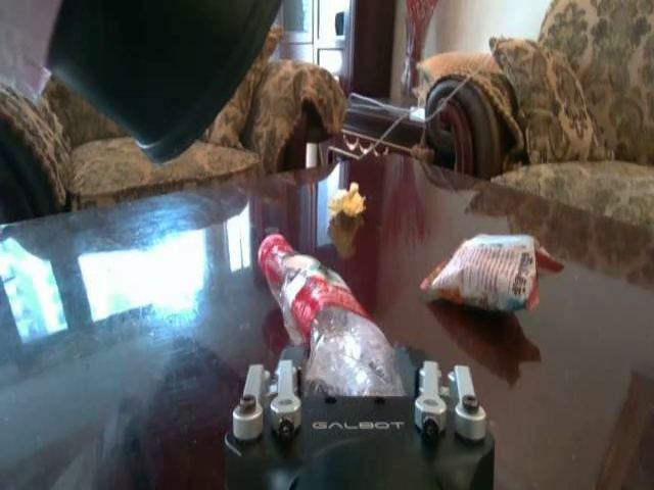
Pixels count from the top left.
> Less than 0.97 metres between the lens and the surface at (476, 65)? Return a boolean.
False
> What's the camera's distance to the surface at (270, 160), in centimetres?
115.8 centimetres.
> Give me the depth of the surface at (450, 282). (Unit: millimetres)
310 millimetres.
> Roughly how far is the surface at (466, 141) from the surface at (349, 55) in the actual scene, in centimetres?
140.7 centimetres.
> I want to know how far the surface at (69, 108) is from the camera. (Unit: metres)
1.241 metres.
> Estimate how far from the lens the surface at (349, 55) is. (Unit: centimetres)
233.3 centimetres.
